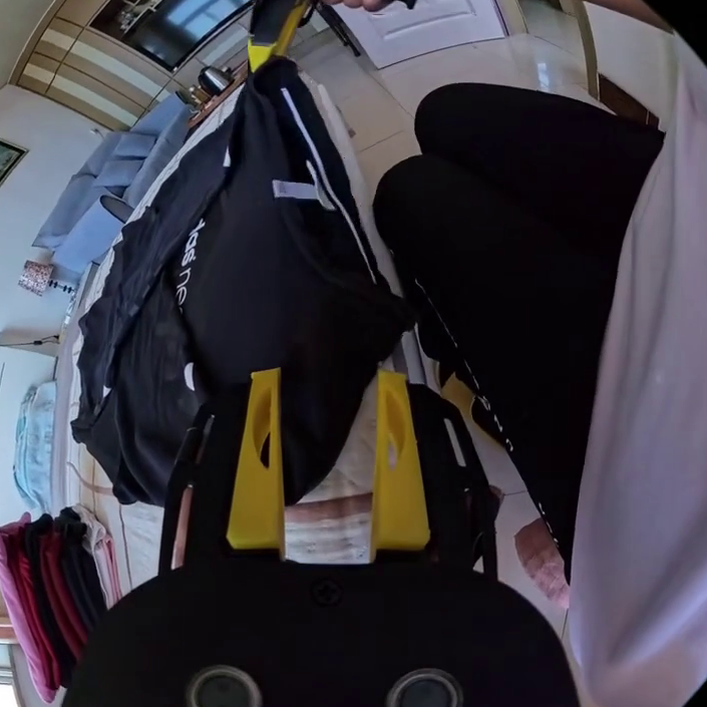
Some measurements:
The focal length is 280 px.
Seen from the camera, the spot at pixel <184, 363> lies at a depth of 23.3 centimetres.
The depth offset of the spot at pixel <83, 271> relative to the spot at pixel <110, 367> is 117.2 centimetres.
Seen from the camera, the spot at pixel <149, 533> lies at a depth of 21.2 centimetres.
The estimated depth of the spot at pixel <98, 215> from the camera is 116.9 centimetres.
The spot at pixel <83, 271> and the spot at pixel <110, 367> sit about 219.3 centimetres from each other.
In camera coordinates, the spot at pixel <185, 354> has a depth of 23.5 centimetres.
The spot at pixel <374, 576> is at a depth of 4.6 centimetres.
In the real scene, the spot at pixel <98, 215> and the spot at pixel <184, 363> are separated by 191.1 centimetres, point to point.
